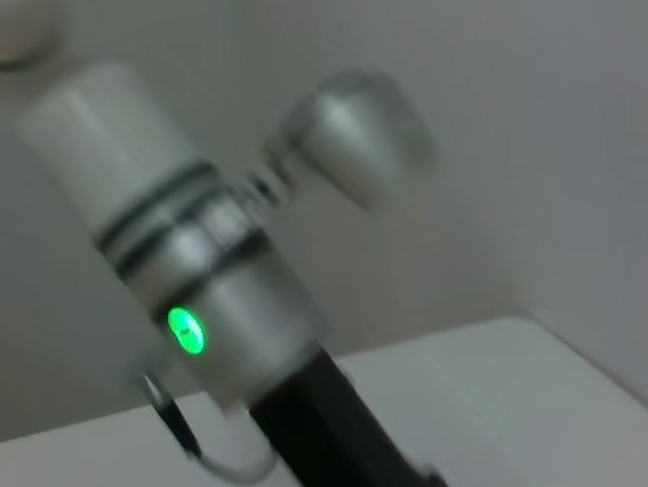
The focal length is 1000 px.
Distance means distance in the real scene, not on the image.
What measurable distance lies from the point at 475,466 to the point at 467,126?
0.272m

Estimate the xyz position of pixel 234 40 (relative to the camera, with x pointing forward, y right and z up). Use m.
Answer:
(1.169, -0.104, 0.238)

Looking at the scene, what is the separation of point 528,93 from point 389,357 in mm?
243

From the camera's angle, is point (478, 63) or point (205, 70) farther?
point (205, 70)

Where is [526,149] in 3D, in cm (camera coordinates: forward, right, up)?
(72.2, 14.7, 6.8)

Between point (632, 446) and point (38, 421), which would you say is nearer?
point (632, 446)

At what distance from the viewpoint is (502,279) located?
823mm

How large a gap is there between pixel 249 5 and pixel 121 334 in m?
0.430

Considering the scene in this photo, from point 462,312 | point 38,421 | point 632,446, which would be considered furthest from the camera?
point 38,421

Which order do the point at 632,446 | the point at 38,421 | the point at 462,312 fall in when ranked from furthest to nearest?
the point at 38,421
the point at 462,312
the point at 632,446

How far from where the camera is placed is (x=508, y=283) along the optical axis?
813 millimetres

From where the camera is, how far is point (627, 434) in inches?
26.29

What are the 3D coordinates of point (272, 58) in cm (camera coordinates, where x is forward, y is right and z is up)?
(115.9, -6.0, 21.5)

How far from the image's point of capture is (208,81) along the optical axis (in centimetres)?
117.5

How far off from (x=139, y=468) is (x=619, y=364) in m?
0.342

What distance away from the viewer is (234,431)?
0.727 metres

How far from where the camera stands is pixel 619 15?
585 mm

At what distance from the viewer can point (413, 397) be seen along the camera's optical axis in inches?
29.30

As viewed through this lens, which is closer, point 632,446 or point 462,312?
point 632,446

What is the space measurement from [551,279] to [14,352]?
0.715 m

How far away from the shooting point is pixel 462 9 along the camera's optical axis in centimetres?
74.2

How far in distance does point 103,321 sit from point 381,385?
1.829 ft

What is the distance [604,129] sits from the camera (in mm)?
634
